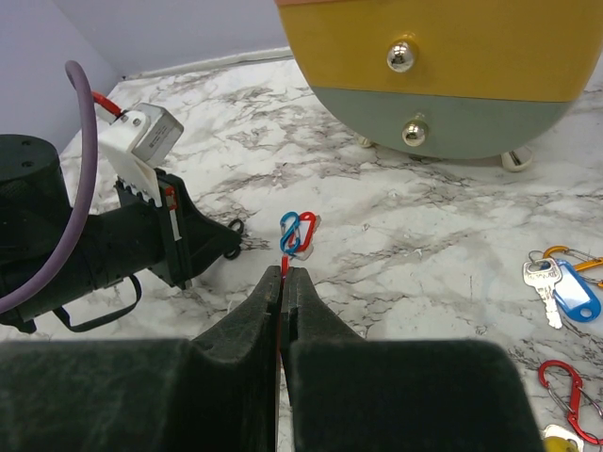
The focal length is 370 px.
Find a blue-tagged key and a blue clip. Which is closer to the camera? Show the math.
Blue-tagged key: pixel (575, 297), depth ≈ 26.0 cm
Blue clip: pixel (294, 230), depth ≈ 38.7 cm
Compare the depths: 26.0 < 38.7
Answer: blue-tagged key
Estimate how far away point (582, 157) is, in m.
0.32
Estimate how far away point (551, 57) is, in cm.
22.5
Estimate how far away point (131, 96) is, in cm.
73.1
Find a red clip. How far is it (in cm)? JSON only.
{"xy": [572, 410], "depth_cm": 23.1}
